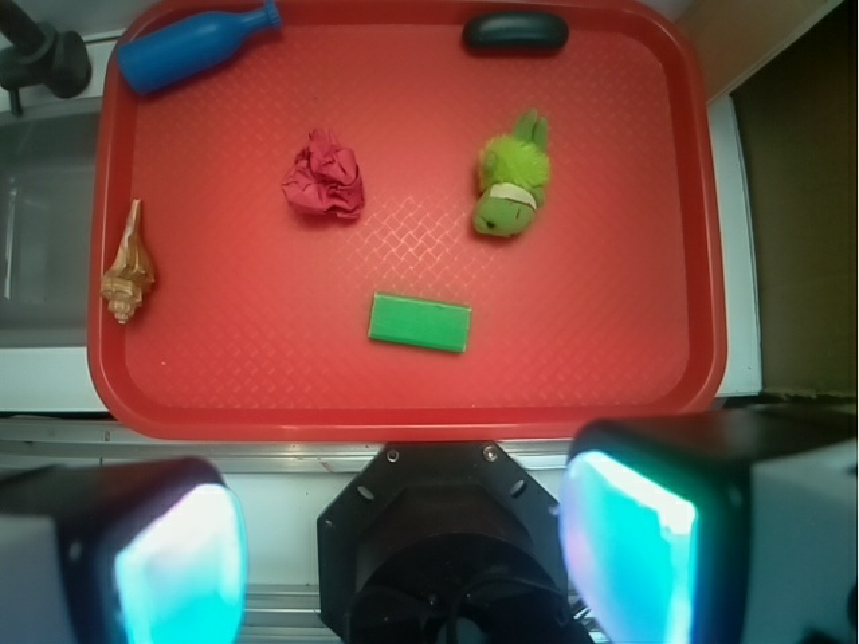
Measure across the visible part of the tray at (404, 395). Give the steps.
True size ≈ 39.8 cm
Opposite edges: (94, 220), (717, 220)
Apparent size = 717 - 94 = 623 px
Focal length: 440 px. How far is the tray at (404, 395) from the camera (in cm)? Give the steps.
Distance = focal length · true size / apparent size = 440 · 39.8 / 623 = 28.1 cm
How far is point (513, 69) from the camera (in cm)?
29.4
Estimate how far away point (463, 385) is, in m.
0.280
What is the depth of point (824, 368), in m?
0.252
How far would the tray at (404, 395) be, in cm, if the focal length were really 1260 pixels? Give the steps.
Distance = focal length · true size / apparent size = 1260 · 39.8 / 623 = 80.5 cm
